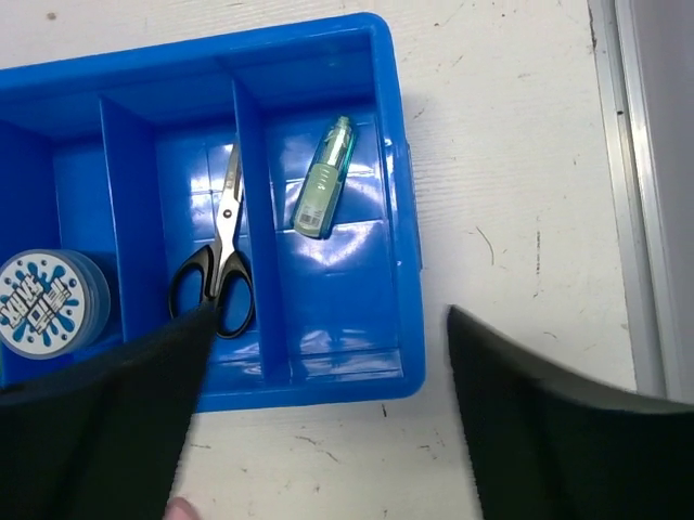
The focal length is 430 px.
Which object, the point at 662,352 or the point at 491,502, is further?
the point at 662,352

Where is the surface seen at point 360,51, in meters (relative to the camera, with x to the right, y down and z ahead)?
(0.007, -0.119, 0.233)

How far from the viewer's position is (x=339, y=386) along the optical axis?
21.8 centimetres

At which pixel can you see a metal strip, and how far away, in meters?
(640, 195), 0.298 meters

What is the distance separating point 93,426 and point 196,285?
0.766 ft

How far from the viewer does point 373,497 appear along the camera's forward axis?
299mm

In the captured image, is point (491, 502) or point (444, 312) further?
point (444, 312)

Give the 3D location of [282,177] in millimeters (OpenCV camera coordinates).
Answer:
(-46, -63, 300)

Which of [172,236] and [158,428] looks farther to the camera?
[172,236]

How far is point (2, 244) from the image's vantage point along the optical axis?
267 millimetres

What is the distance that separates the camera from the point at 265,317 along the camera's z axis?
10.29 inches

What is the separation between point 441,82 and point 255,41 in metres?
0.14

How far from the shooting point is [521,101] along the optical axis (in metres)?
0.29

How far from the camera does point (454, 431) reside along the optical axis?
0.29 meters

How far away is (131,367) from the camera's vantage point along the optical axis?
9.2 cm

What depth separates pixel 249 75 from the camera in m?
0.25

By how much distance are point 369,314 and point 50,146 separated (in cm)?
26.6

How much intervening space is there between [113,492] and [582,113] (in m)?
0.33
